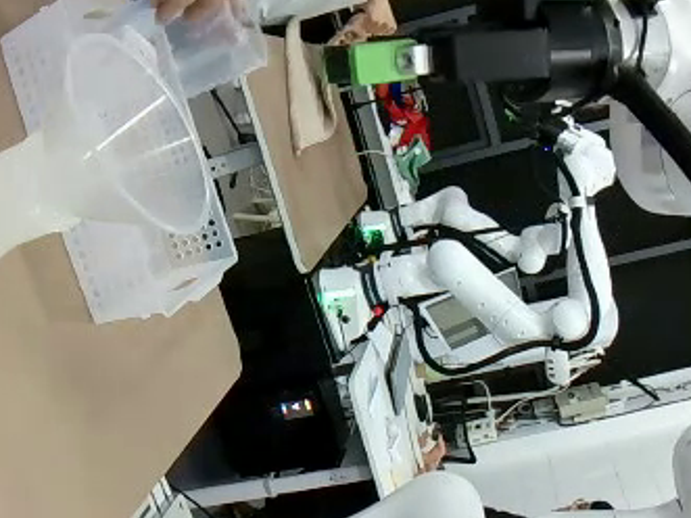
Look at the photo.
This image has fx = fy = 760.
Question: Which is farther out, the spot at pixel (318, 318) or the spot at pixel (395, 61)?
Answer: The spot at pixel (318, 318)

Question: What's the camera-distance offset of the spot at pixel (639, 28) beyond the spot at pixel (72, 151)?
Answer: 125 millimetres

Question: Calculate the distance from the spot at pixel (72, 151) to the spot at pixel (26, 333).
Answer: 260 millimetres

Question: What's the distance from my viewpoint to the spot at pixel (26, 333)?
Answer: 537 millimetres

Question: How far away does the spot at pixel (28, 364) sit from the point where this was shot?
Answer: 526 millimetres

